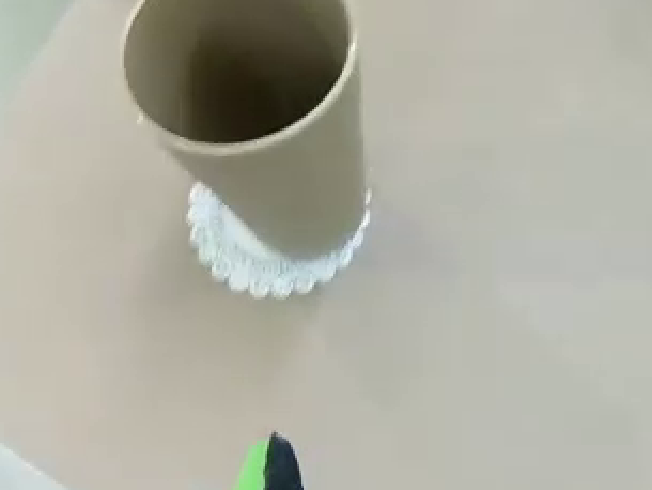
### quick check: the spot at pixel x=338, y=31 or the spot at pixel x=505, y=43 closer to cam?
The spot at pixel x=338, y=31, by the look of it.

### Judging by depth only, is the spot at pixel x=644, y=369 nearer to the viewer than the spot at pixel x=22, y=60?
yes

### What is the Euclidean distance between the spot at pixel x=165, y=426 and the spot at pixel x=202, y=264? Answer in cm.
Roughly 8.7 centimeters.

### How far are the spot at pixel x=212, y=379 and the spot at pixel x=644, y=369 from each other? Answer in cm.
The distance is about 21.9 centimeters.

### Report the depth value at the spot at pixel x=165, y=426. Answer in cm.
Roughly 38.7 centimeters from the viewpoint.

